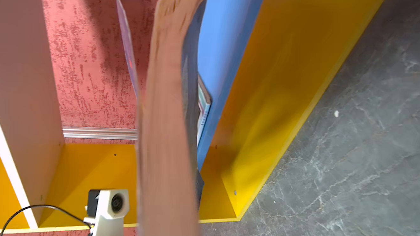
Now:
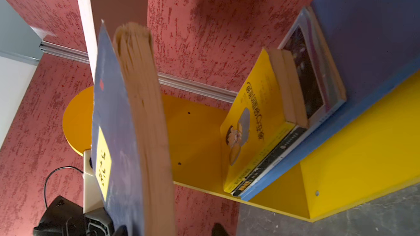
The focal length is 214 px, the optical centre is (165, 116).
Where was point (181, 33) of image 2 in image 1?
[97, 86]
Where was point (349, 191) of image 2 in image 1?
[252, 180]
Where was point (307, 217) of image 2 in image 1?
[235, 217]
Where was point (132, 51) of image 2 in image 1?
moved
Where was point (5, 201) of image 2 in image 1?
out of view
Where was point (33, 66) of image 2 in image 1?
out of view
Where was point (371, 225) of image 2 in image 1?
[271, 200]
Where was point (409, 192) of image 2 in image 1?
[281, 164]
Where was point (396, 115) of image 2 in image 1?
[259, 111]
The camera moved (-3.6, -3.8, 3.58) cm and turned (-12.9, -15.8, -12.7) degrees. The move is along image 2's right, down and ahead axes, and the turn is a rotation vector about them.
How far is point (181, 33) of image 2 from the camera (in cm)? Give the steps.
Match in image 1: (97, 86)
Lens distortion: small, but non-square pixels can throw off triangulation
Estimated depth ≈ 63.4 cm
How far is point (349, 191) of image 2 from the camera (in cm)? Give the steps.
Match in image 1: (252, 180)
Lens distortion: small
Without the rotation = (252, 180) rotated by (12.9, 15.8, 12.7) degrees = (310, 162)
Parallax in x = 310 - 349 = -39 px
Pixels from centre = 310 - 165 = 145 px
Depth = (focal length · move right - pixels from centre · move ahead) / parallax = (214 · (-3.6) - 145 · 3.58) / (-39) = (-770.4 - 519.1) / (-39) = -1289.5 / (-39) = 33.1 cm
